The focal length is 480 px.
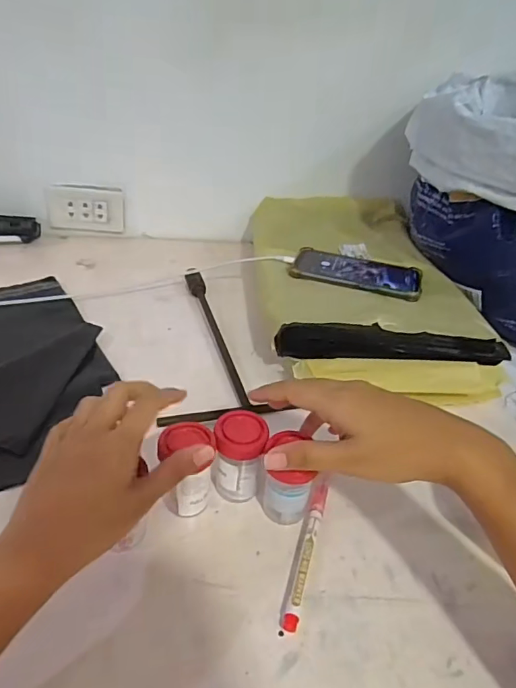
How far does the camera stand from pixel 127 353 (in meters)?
0.57

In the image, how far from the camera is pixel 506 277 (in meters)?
0.59

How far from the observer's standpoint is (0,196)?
30.09 inches

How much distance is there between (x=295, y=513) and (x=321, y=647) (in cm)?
9.5

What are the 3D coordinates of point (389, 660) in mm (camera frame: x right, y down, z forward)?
(86, 206, 314)

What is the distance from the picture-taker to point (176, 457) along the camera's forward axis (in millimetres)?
314

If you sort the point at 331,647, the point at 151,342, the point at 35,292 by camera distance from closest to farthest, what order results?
the point at 331,647 < the point at 151,342 < the point at 35,292

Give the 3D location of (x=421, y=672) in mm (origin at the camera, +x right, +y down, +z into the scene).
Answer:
(105, 212, 311)

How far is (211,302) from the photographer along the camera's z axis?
67.3cm

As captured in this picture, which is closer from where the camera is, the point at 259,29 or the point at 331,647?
the point at 331,647

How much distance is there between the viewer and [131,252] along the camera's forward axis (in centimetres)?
79.4

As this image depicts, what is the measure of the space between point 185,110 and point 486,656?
29.89 inches

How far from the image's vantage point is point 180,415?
47.6cm

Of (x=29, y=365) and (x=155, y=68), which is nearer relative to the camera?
(x=29, y=365)

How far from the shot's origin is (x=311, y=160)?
0.77 meters

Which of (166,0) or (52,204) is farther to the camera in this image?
(52,204)

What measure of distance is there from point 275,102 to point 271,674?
715 millimetres

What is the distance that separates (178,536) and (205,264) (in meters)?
0.49

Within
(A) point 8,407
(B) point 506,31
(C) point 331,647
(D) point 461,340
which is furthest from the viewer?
(B) point 506,31

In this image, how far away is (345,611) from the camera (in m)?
0.34

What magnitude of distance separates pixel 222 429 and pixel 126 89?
1.963ft

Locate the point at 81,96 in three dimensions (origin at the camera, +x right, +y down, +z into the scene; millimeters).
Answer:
(-263, -370, 722)

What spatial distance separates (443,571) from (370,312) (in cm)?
28.7
